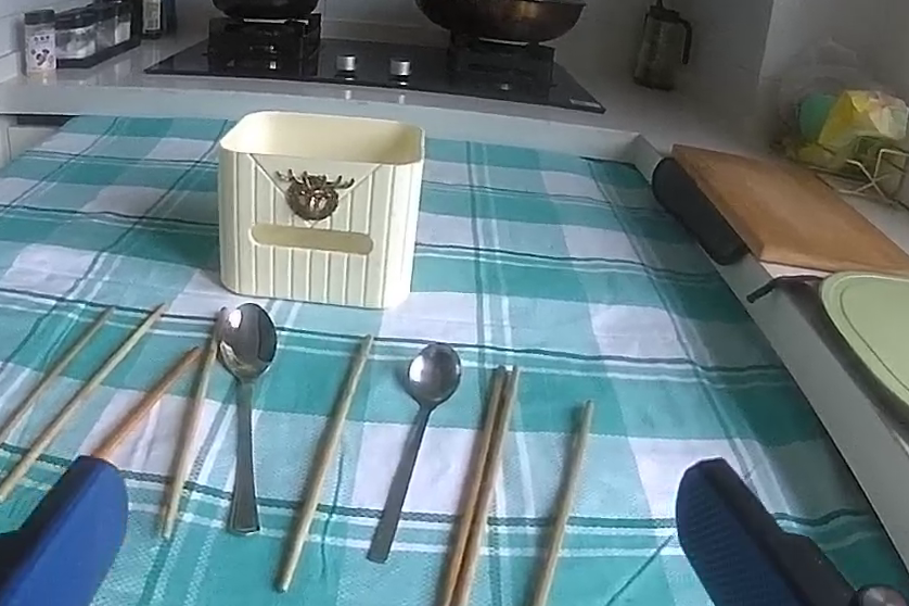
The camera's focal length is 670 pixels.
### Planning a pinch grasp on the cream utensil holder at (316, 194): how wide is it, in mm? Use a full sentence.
For the cream utensil holder at (316, 194), the width is 158mm.

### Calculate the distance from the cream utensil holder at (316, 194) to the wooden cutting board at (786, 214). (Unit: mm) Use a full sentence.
The straight-line distance between the cream utensil holder at (316, 194) and the wooden cutting board at (786, 214) is 497mm.

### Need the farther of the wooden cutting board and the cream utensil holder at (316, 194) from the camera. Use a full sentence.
Between the cream utensil holder at (316, 194) and the wooden cutting board, the one that lies farther from the camera is the wooden cutting board.

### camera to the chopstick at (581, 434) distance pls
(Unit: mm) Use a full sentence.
The chopstick at (581, 434) sits 422mm from the camera.

